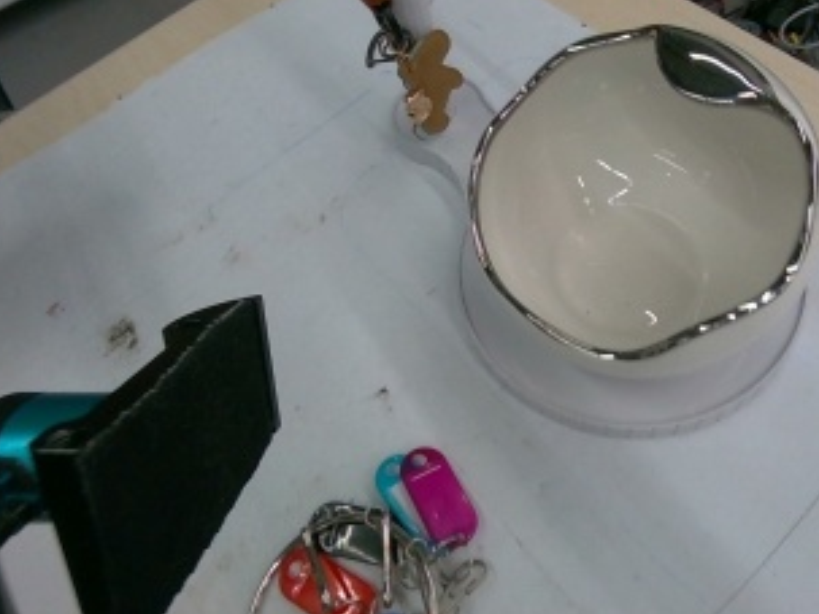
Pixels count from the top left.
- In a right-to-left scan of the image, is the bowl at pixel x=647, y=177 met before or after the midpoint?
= before
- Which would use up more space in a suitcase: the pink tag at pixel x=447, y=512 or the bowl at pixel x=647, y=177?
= the bowl
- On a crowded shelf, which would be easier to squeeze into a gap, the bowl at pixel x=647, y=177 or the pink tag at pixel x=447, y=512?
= the pink tag
